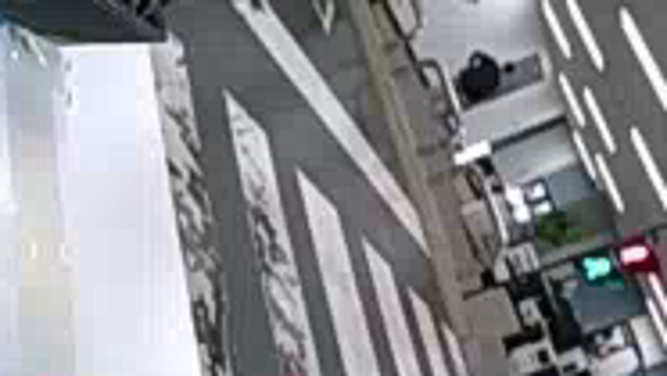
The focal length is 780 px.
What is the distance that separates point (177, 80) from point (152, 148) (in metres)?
2.412

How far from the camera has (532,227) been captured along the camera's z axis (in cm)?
819.6

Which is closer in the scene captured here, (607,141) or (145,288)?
(145,288)

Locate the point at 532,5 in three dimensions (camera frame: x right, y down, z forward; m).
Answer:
(2.088, -1.912, 8.100)

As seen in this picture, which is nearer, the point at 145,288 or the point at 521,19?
the point at 145,288

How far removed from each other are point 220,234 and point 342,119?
10.290 ft

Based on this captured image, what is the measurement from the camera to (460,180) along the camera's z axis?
8159mm

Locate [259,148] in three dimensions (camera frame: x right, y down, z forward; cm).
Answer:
(-32.4, -17.6, 371.3)

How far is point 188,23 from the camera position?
11.632 ft

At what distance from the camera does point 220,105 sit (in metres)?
3.476

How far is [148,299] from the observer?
0.648 m

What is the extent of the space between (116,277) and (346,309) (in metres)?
3.360

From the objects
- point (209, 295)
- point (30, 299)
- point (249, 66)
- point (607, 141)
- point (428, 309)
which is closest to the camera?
point (30, 299)

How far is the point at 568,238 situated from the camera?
8.121 m

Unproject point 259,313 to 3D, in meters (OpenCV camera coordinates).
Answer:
(-0.261, 0.464, 2.904)

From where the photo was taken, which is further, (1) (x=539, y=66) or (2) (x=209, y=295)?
(1) (x=539, y=66)

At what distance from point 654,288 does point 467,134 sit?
116.59 inches

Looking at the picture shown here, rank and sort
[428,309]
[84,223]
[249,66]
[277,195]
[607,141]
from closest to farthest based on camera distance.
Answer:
[84,223] → [277,195] → [249,66] → [428,309] → [607,141]

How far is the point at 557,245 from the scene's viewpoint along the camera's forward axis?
320.65 inches

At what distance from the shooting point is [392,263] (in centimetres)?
554.2

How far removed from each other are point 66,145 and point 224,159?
2607 millimetres

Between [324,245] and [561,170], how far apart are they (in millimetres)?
4779

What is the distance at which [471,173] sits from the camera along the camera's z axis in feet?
27.007
